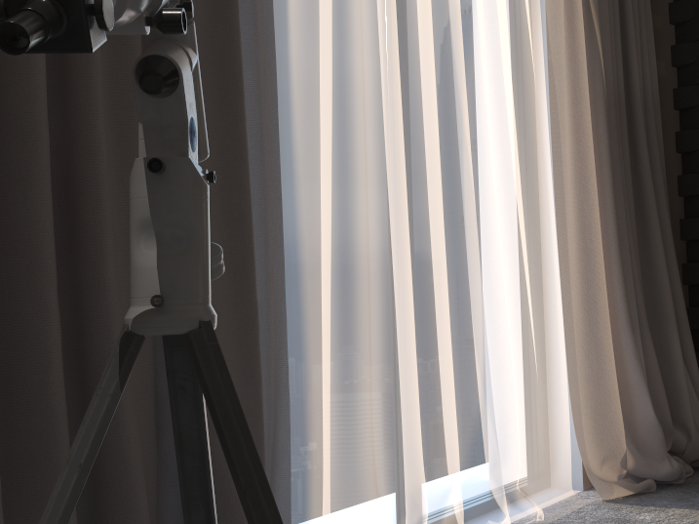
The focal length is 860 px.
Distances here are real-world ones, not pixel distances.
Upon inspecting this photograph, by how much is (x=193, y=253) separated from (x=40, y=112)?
65cm

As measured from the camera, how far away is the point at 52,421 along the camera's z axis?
4.77ft

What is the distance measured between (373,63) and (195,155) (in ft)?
4.63

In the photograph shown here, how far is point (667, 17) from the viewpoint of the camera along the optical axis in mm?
3879

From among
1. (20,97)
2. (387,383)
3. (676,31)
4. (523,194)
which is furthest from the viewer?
(676,31)

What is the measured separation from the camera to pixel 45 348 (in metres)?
1.46

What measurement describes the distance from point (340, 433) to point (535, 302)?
111cm

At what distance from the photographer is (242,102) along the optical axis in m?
1.81

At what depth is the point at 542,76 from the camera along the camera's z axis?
10.4 feet

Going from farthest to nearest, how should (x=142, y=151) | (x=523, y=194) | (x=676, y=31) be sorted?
(x=676, y=31), (x=523, y=194), (x=142, y=151)

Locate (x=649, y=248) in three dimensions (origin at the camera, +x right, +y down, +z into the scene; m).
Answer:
(1.28, -0.06, 3.54)

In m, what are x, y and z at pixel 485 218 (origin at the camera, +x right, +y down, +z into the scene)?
(0.45, -0.14, 2.77)

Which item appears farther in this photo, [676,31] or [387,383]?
[676,31]

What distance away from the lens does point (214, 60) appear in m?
1.80

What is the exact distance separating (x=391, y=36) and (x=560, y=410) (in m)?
1.54

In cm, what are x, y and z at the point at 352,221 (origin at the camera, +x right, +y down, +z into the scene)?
(1, -11, 226)

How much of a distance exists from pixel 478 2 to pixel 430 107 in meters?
0.52

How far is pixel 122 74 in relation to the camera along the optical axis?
1.65 m

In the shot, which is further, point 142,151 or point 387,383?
point 387,383

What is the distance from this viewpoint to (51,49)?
66 centimetres

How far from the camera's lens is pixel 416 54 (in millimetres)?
2482

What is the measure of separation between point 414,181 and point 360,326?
1.61ft

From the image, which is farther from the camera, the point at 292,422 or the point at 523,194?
the point at 523,194
